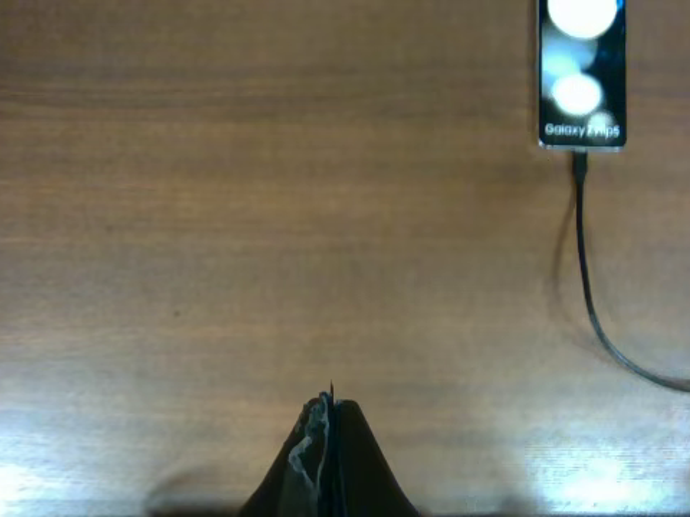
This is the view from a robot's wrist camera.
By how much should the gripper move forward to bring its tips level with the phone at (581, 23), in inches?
Roughly 13.9 inches
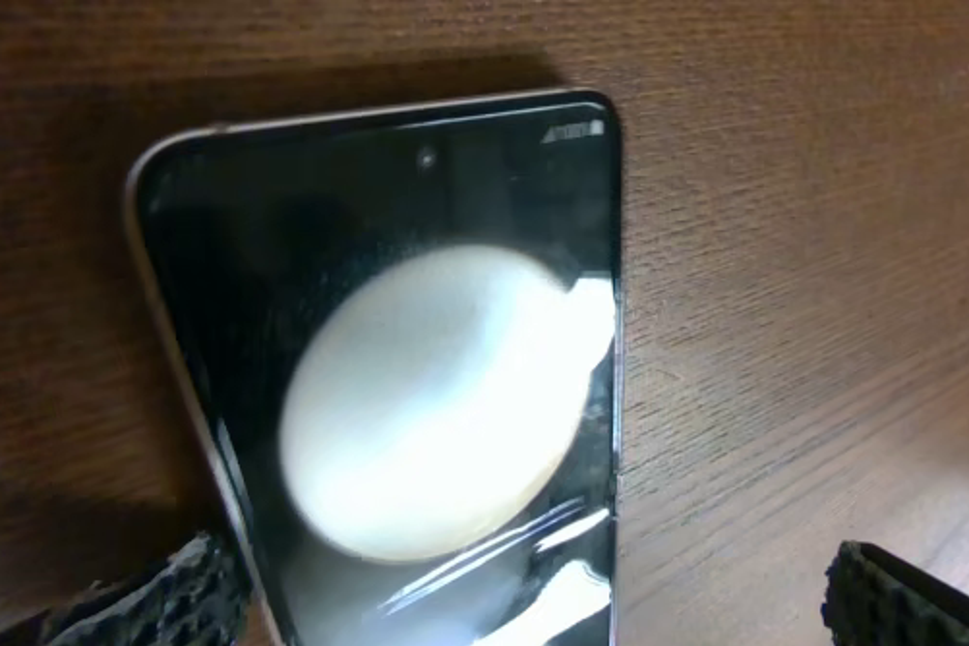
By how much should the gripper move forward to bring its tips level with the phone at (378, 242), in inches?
Roughly 0.5 inches
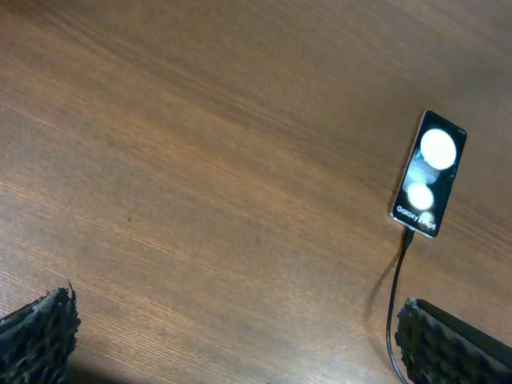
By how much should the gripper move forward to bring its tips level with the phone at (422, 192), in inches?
Roughly 13.1 inches
